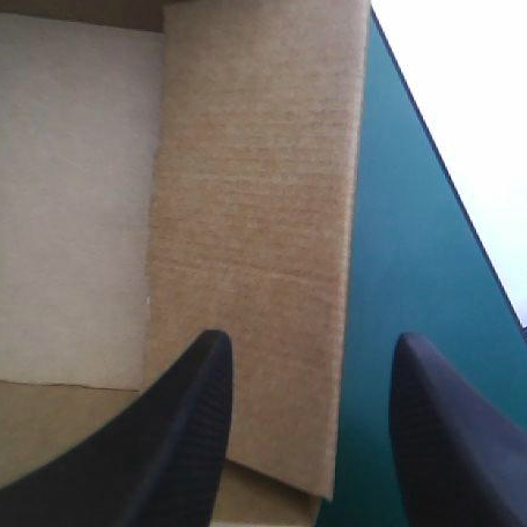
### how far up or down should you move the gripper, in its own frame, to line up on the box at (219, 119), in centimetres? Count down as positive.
-2.9

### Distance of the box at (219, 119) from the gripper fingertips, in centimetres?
14.3

